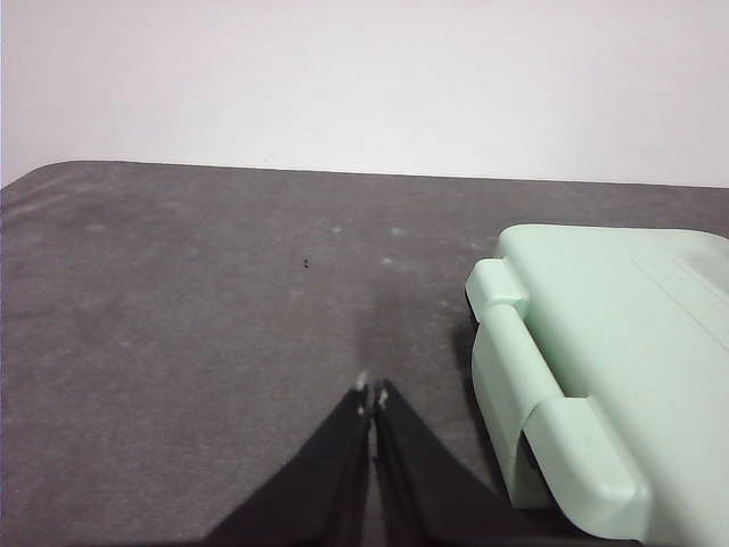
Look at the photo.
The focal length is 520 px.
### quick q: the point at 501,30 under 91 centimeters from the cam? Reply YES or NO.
YES

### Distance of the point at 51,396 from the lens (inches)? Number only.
11.8

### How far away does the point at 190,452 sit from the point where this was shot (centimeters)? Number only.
27.1

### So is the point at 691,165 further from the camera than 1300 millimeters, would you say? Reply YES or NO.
NO

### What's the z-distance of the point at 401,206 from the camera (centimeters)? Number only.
60.1

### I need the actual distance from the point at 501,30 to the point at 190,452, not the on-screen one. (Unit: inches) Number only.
23.3

